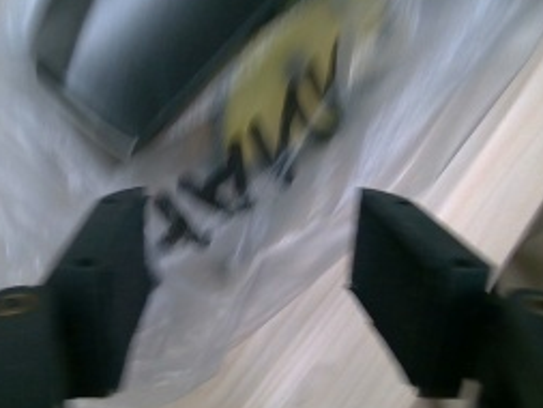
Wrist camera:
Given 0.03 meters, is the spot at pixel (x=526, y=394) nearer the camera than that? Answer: no
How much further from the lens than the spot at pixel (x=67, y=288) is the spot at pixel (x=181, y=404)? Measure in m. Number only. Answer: 0.098
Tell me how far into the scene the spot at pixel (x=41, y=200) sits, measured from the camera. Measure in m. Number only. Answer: 0.171
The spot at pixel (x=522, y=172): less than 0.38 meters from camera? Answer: yes
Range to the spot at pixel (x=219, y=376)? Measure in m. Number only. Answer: 0.176
